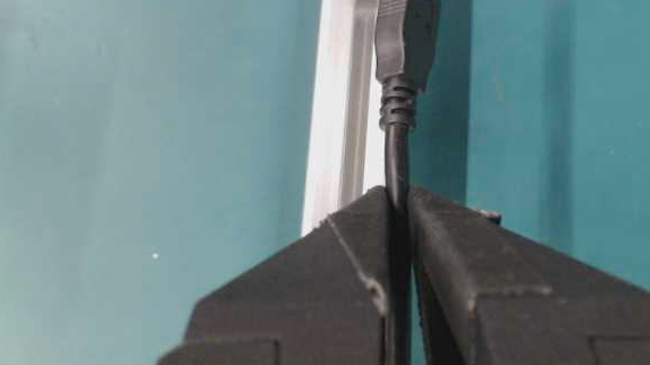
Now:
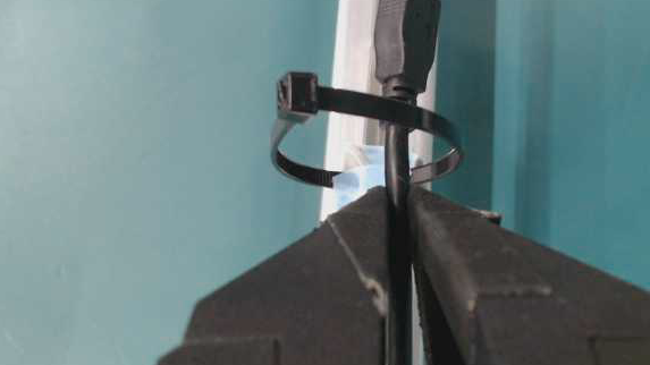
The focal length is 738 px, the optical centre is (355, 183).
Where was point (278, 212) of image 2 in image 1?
[288, 1]
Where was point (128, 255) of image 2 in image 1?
[159, 37]
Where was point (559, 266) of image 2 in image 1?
on the gripper
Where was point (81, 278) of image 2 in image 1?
[118, 55]
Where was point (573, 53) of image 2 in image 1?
out of view
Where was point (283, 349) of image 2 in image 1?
on the gripper
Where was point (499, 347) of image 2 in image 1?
on the gripper
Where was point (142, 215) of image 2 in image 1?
[170, 5]
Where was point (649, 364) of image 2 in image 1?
on the gripper
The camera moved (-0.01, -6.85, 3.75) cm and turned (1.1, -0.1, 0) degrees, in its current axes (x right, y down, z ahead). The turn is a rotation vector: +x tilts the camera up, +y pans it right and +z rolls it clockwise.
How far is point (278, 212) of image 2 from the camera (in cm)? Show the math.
Match in image 1: (288, 1)
Lens distortion: small
Without the rotation = (288, 1) rotated by (-1.1, 0.1, 0) degrees = (290, 16)
Disparity in y = 16 - 212 = -196 px
Pixels from centre = 16 - 183 = -167 px
Depth = (focal length * move down - pixels from centre * move ahead) / disparity = (738 * (-6.85) - (-167) * 3.75) / (-196) = (-5055.3 - (-626.25)) / (-196) = -4429.05 / (-196) = 22.6 cm
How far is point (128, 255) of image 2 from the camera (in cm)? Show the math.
Match in image 1: (159, 37)
Lens distortion: small
Without the rotation = (159, 37) rotated by (-1.1, 0.1, 0) degrees = (161, 52)
Disparity in y = 52 - 255 = -203 px
Pixels from centre = 52 - 183 = -131 px
Depth = (focal length * move down - pixels from centre * move ahead) / disparity = (738 * (-6.85) - (-131) * 3.75) / (-203) = (-5055.3 - (-491.25)) / (-203) = -4564.05 / (-203) = 22.5 cm
